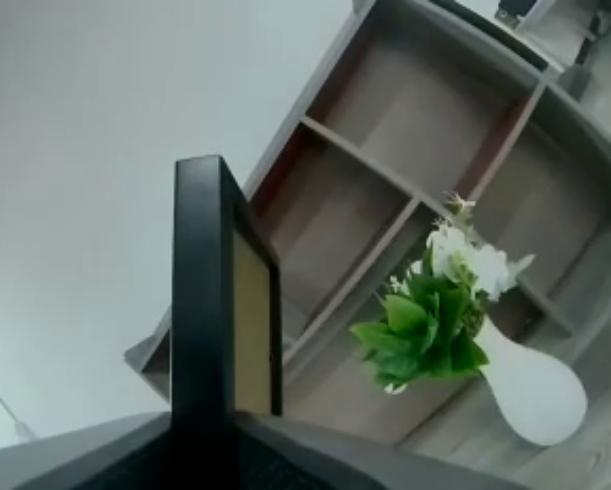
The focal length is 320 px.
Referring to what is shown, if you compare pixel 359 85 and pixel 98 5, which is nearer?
pixel 359 85

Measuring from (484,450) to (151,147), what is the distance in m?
0.90

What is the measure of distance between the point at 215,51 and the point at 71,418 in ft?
4.33

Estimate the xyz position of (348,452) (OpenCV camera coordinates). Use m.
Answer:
(0.013, 0.050, 0.072)

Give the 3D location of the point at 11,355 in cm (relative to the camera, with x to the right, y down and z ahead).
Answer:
(-119.6, 46.9, 92.8)

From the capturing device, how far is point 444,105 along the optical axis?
1.880ft

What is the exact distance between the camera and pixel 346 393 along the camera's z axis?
2.219ft

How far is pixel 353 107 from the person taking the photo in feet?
1.97

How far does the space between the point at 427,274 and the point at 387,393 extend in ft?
1.37

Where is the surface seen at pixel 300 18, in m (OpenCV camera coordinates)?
(0.011, -0.465, 0.598)

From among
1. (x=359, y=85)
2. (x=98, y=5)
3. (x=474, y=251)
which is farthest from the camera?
(x=98, y=5)

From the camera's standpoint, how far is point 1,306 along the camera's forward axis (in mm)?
900

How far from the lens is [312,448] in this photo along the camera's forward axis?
0.241 ft

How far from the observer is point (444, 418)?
603 millimetres

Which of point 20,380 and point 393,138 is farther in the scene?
point 20,380

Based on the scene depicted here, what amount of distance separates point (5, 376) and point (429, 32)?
1.86m

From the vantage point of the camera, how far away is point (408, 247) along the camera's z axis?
24.28 inches

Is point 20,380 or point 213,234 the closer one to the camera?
point 213,234

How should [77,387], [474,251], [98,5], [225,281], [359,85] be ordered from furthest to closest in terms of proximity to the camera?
1. [77,387]
2. [98,5]
3. [359,85]
4. [474,251]
5. [225,281]

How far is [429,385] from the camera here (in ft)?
2.12

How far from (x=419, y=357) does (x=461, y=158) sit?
15.80 inches

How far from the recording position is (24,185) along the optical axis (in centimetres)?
79.4

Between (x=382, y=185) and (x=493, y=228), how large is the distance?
217 millimetres
